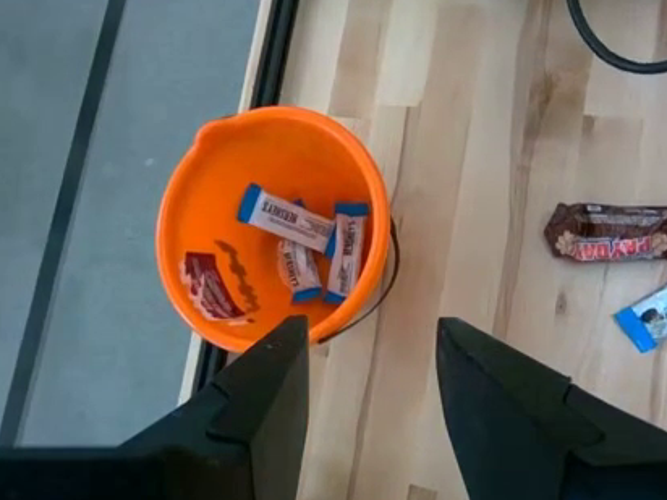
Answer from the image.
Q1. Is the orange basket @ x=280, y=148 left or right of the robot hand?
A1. Left

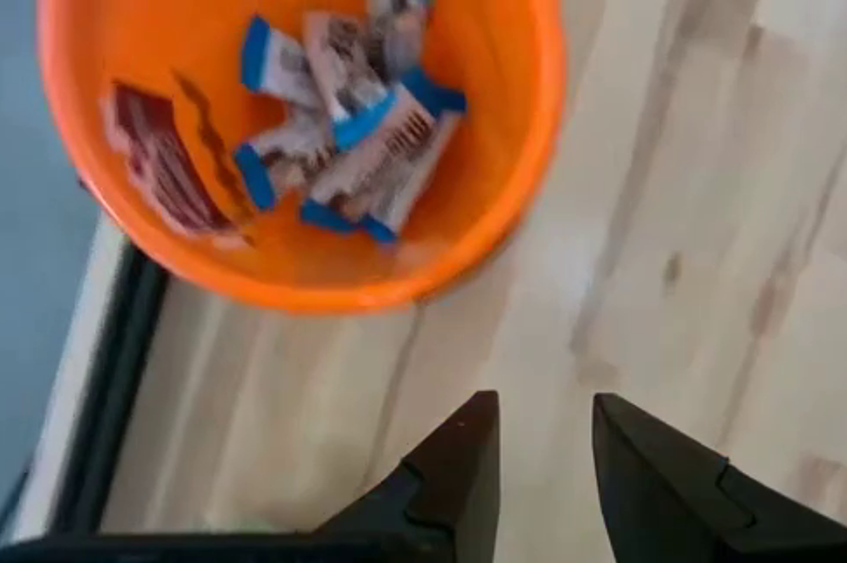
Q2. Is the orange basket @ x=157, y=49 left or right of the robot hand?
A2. Left

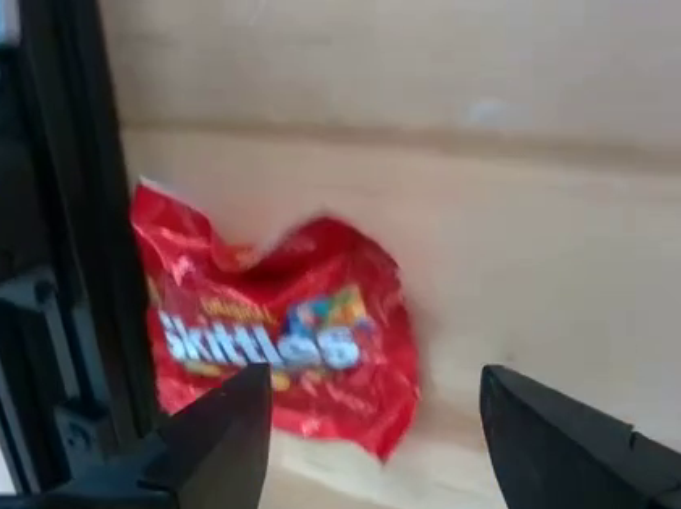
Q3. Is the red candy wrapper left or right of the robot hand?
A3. Left

